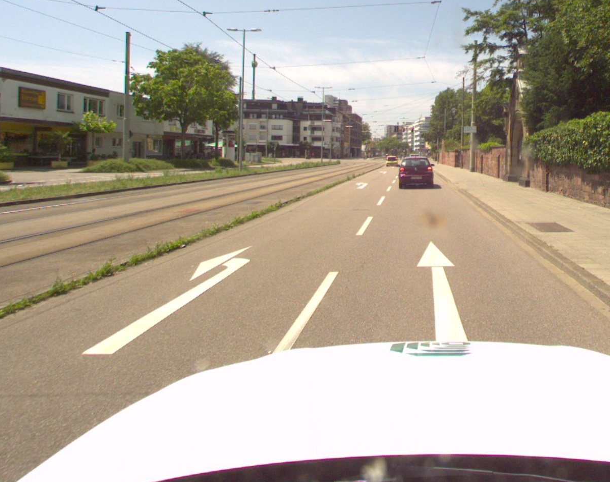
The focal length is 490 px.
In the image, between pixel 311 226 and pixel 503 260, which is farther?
pixel 311 226

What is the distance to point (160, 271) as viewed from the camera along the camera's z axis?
24.0ft

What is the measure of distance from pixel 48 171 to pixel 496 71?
31.1 m

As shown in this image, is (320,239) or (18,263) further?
(320,239)

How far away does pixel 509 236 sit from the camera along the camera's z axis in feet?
27.9

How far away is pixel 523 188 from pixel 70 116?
130 ft

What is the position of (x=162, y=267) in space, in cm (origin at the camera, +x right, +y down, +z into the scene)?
(-184, 30, 761)

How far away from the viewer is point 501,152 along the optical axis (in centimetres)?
2646

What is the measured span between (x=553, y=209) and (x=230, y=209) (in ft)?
28.1

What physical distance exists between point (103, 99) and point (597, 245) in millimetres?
49930

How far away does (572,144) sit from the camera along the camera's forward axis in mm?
13114

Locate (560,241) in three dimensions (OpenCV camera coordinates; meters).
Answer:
(4.07, 0.08, 7.30)

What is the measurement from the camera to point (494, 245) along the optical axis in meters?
7.69

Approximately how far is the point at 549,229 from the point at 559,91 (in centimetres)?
1021

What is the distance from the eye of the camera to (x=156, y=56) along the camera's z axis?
158 ft

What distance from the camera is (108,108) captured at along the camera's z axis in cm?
5024

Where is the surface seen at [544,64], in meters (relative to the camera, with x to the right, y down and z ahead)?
(8.93, -6.40, 16.40)

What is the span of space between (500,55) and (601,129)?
1492 centimetres

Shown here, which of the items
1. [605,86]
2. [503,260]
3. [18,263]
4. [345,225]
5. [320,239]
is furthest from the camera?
[605,86]

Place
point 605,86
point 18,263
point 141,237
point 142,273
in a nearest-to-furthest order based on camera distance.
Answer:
point 142,273 < point 18,263 < point 141,237 < point 605,86

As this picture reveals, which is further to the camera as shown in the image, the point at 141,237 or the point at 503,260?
the point at 141,237

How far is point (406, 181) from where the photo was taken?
21.4m

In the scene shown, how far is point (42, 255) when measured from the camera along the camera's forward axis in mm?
8797
